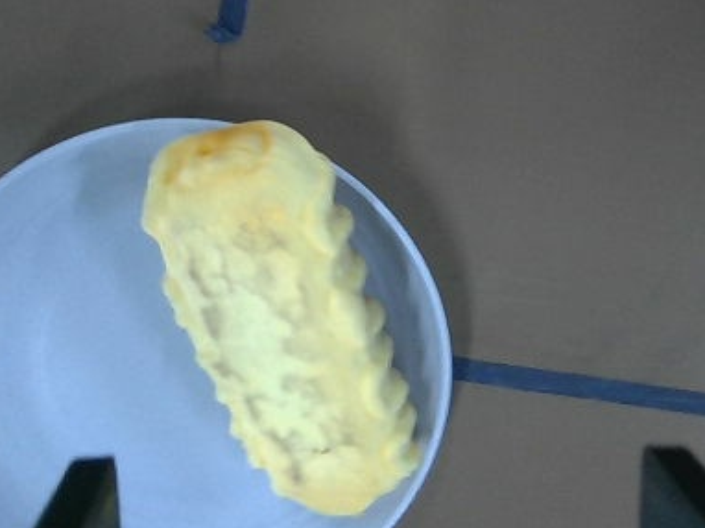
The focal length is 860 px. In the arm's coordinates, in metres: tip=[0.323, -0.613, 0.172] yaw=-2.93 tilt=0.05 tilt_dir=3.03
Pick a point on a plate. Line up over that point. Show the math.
Plate: at (50, 359)
Going straight down, the gripper lands at: (329, 294)
Gap right in the image ≈ -0.105 m
Gap up in the image ≈ -0.038 m
Image right, in the arm's axes = (cos(yaw), sin(yaw)) = (cos(-2.93), sin(-2.93)) = (-0.978, -0.210)
Image up, in the arm's axes = (-sin(yaw), cos(yaw)) = (0.210, -0.978)
Move = gap right × image right + gap up × image up = -0.105 × (-0.978, -0.210) + (-0.038) × (0.210, -0.978) = (0.095, 0.059) m
Goal = tip + move = (0.323, -0.613) + (0.095, 0.059) = (0.418, -0.554) m
Length of the move = √(0.095² + 0.059²) = 0.112 m
Lined up before moving (within 0.02 m)? 0.112 ≥ 0.02, so no
